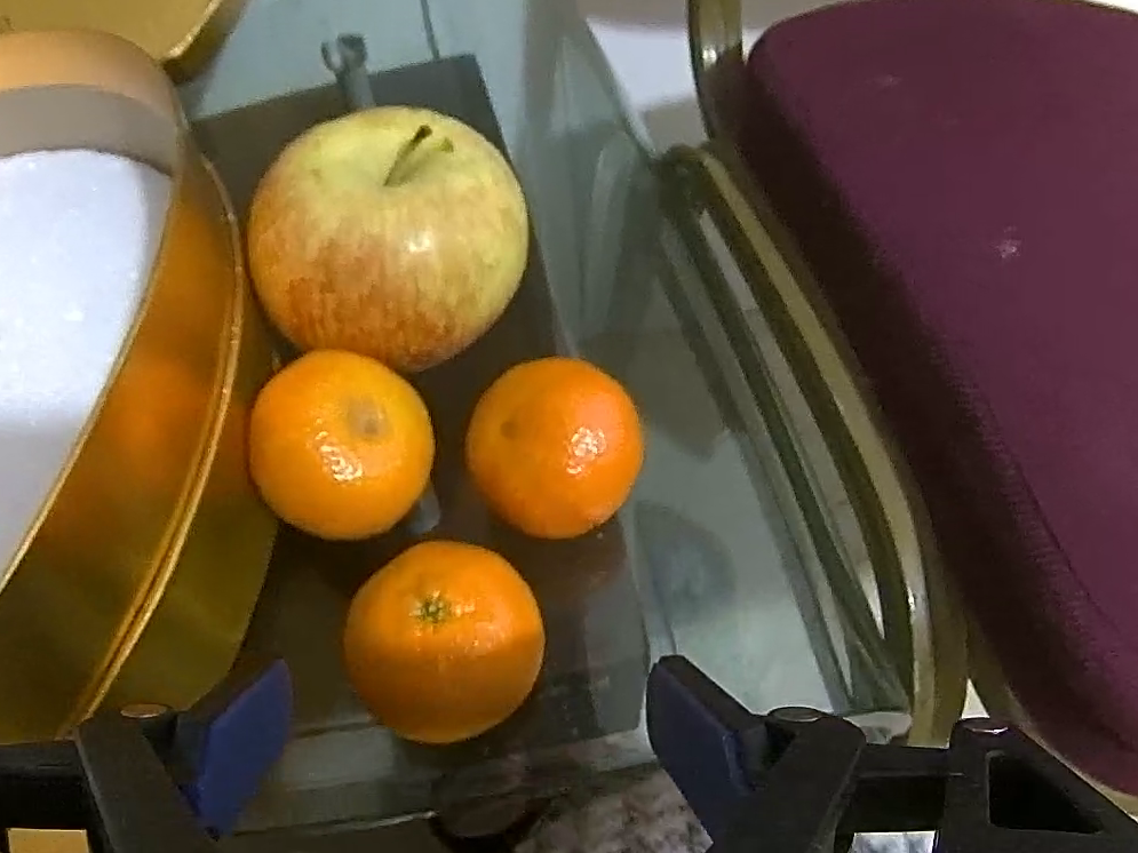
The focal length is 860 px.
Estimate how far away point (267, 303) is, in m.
0.23
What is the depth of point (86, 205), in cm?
30.3
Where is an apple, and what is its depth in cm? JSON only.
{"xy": [389, 218], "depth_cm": 20.7}
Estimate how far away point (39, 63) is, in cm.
28.5
